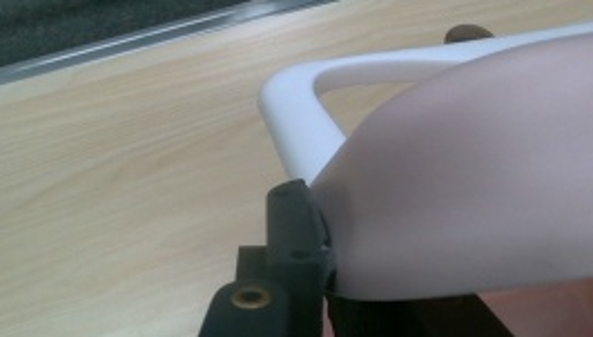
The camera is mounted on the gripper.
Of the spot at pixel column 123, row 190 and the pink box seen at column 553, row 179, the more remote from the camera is the spot at pixel column 123, row 190.
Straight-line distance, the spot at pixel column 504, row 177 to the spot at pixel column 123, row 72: 384 millimeters.
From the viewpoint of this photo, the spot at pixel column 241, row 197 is 351 millimeters away.
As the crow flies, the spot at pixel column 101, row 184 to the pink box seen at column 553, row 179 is 337 millimeters.
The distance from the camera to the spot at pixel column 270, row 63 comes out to 411 millimeters.
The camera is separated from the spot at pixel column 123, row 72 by 395 millimeters.
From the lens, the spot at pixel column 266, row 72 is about 406 millimeters away.
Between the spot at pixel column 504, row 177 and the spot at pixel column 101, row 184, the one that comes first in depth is the spot at pixel column 504, row 177.
